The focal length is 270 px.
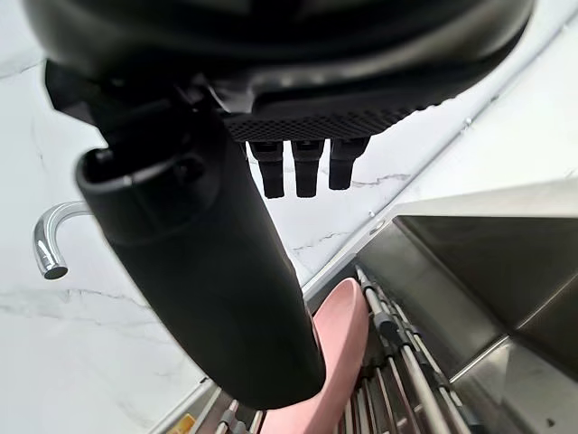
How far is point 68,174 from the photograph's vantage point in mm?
581

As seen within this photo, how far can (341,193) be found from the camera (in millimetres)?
501

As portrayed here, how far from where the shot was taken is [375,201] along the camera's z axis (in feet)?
1.610

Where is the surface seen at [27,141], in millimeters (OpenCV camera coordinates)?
(-584, -178, 585)

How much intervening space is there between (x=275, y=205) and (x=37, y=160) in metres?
0.534

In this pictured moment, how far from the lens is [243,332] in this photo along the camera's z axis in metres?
0.063

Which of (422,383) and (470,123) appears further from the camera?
(470,123)

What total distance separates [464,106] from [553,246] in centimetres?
42.9

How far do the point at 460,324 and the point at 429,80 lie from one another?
1.176 ft

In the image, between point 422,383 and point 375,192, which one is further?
point 375,192

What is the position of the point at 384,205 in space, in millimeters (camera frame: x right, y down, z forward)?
(164, -30, 489)

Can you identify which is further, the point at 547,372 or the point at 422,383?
the point at 547,372

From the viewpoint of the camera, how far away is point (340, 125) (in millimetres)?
68

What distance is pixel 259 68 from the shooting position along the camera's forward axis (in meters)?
0.045

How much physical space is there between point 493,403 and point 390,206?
0.960ft

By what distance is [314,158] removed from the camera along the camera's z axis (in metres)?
0.138

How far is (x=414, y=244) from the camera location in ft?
1.078

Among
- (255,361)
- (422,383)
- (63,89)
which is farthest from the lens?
(422,383)

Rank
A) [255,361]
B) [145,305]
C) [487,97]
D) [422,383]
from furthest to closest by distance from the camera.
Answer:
1. [145,305]
2. [487,97]
3. [422,383]
4. [255,361]

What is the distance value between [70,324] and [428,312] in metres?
0.725

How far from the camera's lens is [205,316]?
2.37 inches

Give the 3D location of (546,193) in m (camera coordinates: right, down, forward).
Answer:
(0.113, -0.013, 0.120)

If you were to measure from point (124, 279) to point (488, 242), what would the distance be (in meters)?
0.638
